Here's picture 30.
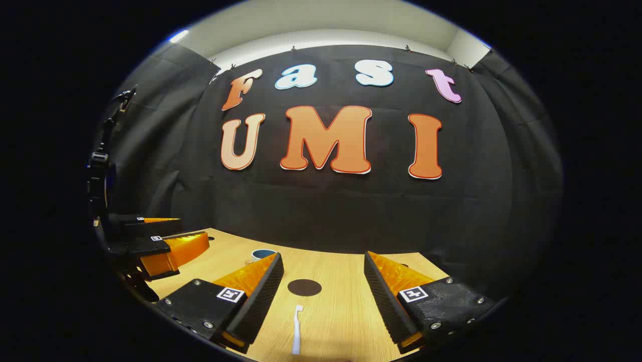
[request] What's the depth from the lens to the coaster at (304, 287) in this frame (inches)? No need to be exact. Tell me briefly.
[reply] Close to 13 inches.
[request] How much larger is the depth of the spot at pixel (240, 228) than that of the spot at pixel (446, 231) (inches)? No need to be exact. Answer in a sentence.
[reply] The spot at pixel (240, 228) is farther by 8 inches.
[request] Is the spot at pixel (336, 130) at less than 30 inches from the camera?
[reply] yes
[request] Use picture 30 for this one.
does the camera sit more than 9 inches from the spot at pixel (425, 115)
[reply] yes
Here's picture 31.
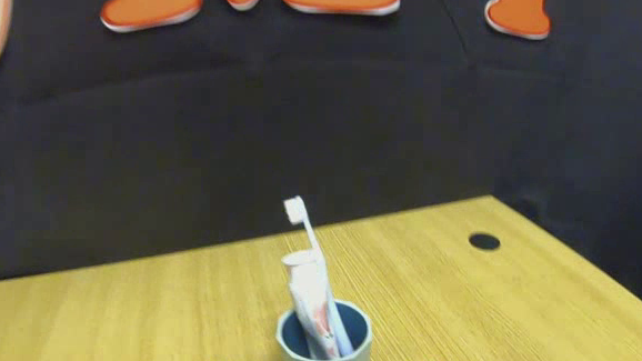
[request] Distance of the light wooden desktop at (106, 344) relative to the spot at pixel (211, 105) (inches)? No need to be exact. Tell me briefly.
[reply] Approximately 15 inches.
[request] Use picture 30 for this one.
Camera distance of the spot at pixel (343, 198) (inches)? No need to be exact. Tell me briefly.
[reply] 23 inches or so.
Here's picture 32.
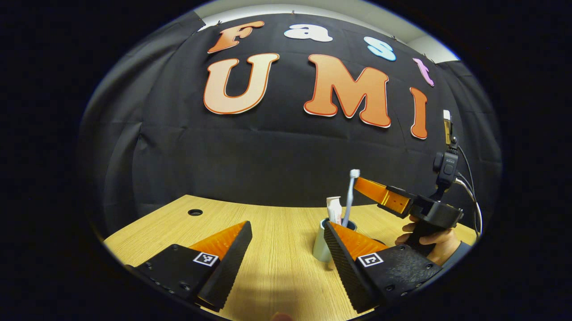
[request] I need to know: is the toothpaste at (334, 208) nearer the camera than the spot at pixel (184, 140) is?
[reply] yes
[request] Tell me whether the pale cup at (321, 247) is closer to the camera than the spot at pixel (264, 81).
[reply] yes
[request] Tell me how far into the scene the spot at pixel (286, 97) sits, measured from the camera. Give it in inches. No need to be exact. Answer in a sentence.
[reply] That's 18 inches.
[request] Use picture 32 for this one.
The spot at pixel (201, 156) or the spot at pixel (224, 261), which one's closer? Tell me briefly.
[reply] Closer: the spot at pixel (224, 261)
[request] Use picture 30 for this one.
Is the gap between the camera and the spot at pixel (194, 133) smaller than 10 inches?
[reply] no
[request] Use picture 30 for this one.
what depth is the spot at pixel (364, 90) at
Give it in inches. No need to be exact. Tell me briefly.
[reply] About 21 inches.
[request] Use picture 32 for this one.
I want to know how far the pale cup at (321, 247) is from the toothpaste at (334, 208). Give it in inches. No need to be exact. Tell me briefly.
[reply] About 4 inches.
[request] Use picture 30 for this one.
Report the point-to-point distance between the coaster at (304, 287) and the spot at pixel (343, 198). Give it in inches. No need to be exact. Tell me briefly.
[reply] Just about 14 inches.
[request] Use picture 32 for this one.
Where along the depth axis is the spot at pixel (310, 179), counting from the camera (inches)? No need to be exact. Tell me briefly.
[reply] Roughly 22 inches.
